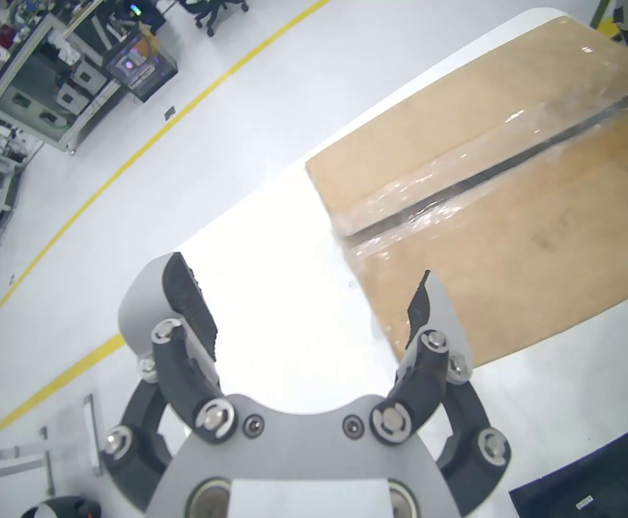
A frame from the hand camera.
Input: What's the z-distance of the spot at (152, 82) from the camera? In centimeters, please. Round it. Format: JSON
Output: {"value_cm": 203}
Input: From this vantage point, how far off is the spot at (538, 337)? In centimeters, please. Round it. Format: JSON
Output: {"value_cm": 15}
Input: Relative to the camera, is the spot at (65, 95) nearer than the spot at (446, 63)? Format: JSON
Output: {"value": false}
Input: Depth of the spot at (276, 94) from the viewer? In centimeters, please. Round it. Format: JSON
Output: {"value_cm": 147}
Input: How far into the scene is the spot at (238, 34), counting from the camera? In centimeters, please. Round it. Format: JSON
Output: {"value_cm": 183}
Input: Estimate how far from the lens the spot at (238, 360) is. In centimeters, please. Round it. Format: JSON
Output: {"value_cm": 42}
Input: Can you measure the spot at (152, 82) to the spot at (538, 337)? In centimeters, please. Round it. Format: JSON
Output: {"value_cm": 297}
